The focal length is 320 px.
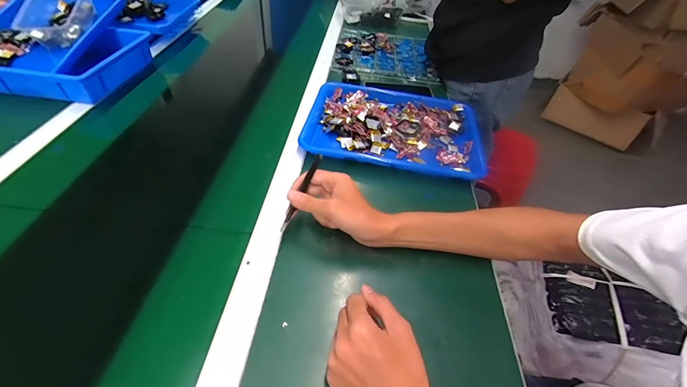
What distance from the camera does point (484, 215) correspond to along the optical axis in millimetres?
429

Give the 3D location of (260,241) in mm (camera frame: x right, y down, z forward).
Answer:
(-113, 65, 440)

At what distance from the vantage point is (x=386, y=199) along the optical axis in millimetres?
544

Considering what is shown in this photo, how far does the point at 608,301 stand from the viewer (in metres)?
0.724

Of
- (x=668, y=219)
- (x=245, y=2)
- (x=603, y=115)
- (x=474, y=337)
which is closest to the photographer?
(x=668, y=219)

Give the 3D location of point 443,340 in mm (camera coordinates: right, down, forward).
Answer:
(115, 169, 373)

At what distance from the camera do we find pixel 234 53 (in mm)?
1424

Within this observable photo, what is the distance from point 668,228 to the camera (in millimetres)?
286

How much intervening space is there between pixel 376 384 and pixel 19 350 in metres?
0.845

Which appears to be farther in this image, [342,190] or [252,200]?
[252,200]

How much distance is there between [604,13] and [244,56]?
1875mm

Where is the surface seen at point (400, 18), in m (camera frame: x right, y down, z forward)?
(0.189, -0.587, 1.087)

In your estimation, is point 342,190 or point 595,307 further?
point 595,307

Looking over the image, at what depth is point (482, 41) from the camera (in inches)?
29.34

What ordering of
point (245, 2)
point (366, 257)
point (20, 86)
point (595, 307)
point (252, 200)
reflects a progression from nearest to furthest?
point (366, 257) < point (252, 200) < point (20, 86) < point (595, 307) < point (245, 2)

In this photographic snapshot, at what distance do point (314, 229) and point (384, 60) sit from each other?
59.7cm

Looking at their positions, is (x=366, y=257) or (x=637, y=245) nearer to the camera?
(x=637, y=245)

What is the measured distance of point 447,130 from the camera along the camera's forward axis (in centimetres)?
64.3

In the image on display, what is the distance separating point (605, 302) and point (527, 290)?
0.601 feet

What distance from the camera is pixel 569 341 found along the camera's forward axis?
0.689m

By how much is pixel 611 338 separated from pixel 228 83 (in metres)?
1.507

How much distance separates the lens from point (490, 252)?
17.01 inches

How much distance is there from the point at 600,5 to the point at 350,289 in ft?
7.220
